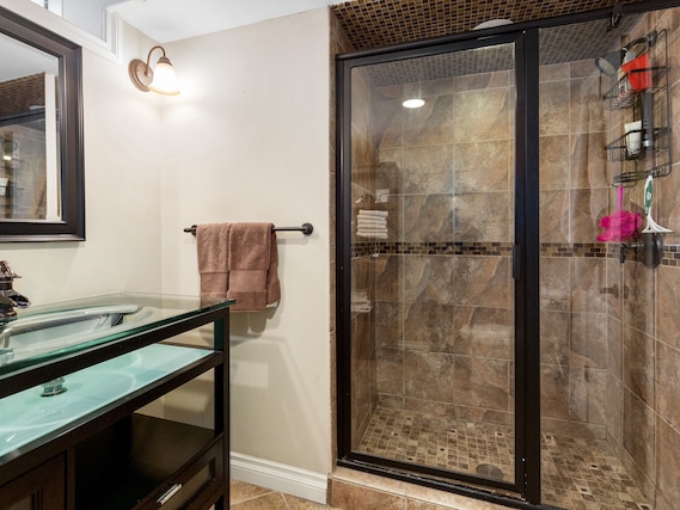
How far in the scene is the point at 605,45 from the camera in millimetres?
1462

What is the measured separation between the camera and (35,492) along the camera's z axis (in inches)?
27.4

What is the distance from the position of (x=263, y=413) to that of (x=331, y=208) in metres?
0.99

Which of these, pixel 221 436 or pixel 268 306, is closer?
pixel 221 436

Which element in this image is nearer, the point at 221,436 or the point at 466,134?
the point at 221,436

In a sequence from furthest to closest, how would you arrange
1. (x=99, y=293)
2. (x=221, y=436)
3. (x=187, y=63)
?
(x=187, y=63)
(x=99, y=293)
(x=221, y=436)

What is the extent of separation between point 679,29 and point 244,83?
1673 millimetres

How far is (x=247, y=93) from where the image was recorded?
1587 millimetres

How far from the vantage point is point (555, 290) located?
1741mm

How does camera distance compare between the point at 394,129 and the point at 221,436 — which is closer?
the point at 221,436

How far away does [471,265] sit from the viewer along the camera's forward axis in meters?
1.89

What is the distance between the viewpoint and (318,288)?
1521 mm

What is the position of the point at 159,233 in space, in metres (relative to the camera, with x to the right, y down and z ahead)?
(-0.90, -0.11, 1.74)

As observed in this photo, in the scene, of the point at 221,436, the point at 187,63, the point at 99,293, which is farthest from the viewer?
the point at 187,63

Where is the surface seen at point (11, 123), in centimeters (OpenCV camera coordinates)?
(-108, -43, 114)

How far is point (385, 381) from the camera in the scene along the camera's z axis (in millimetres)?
1991

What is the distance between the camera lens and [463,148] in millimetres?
1816

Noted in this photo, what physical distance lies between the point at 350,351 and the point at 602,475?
1.23m

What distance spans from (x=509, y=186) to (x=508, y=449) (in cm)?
115

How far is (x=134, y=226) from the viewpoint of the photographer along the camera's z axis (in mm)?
1592

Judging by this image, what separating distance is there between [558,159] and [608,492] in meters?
1.47

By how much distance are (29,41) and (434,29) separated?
64.0 inches

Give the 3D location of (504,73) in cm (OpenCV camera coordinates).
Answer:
(69, -76, 147)
